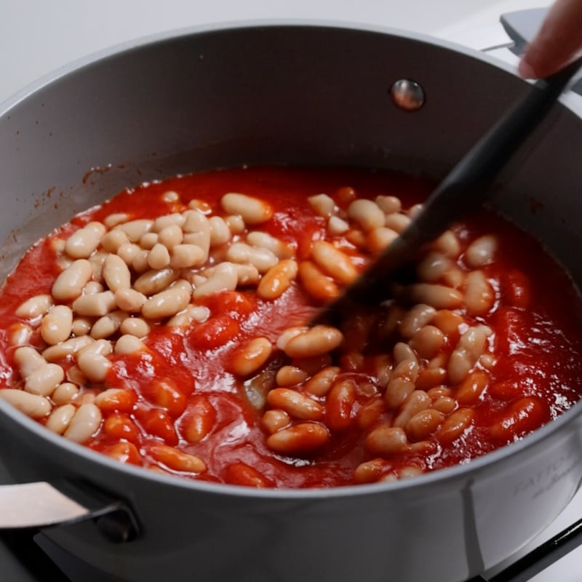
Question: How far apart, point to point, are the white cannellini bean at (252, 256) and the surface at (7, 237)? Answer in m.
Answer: 0.081

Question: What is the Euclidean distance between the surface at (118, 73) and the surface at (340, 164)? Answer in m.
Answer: 0.093

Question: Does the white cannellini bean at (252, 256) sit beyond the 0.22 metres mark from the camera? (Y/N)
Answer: Y

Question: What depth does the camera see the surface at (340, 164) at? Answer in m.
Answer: 0.495

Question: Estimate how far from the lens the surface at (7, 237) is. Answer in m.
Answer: 0.446

